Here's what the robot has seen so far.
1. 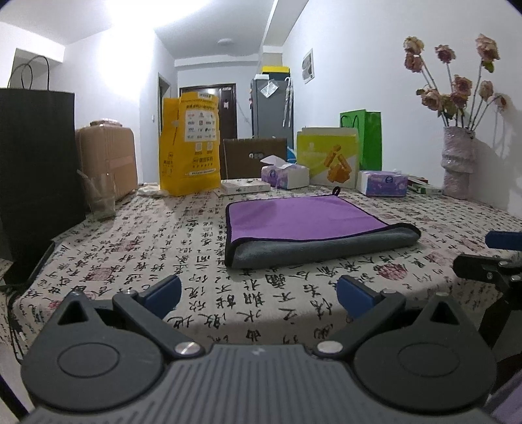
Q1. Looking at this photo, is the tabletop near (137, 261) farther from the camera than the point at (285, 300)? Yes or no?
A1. Yes

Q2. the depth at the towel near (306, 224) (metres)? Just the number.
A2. 0.430

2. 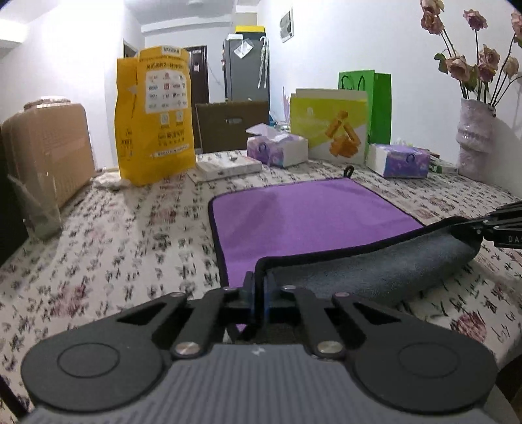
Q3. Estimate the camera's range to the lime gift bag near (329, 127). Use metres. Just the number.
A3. 0.597

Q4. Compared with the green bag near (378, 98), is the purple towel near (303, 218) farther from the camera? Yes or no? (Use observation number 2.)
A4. No

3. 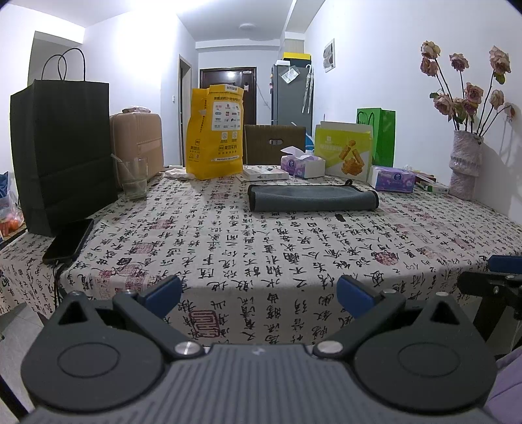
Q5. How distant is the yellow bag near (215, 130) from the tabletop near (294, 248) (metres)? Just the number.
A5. 0.517

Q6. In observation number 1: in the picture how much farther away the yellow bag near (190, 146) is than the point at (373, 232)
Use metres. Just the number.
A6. 0.314

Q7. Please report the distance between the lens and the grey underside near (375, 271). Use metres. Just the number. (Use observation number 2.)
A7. 0.180

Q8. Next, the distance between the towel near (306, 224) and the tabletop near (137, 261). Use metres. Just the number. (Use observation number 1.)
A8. 0.288

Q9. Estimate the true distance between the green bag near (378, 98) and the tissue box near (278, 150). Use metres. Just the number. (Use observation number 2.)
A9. 0.354

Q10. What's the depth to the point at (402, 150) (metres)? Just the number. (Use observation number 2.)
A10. 0.484

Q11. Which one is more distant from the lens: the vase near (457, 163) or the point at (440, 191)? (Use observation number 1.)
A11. point at (440, 191)

